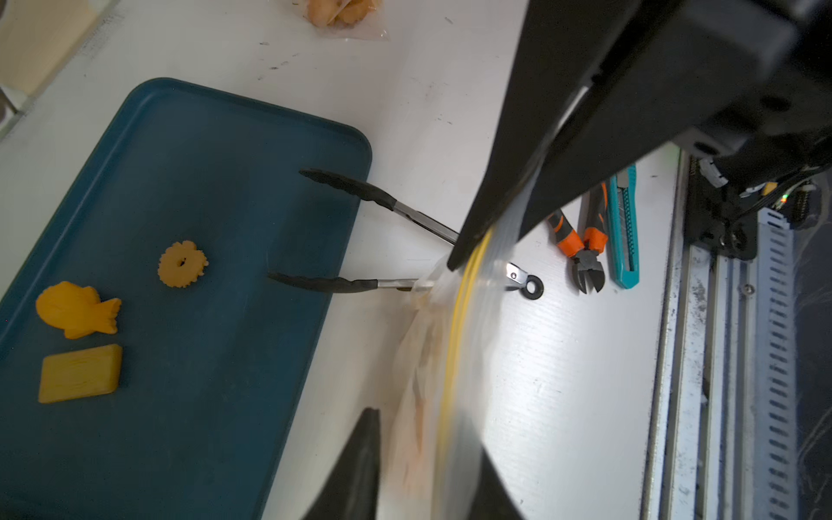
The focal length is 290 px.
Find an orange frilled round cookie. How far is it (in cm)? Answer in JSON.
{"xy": [183, 262], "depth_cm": 27.3}
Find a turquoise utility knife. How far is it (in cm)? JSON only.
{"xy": [619, 221], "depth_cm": 30.7}
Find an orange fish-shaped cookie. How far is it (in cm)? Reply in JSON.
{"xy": [70, 307], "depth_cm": 24.5}
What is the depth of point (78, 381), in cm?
23.7
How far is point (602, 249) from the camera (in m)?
0.290
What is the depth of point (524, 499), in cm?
24.5
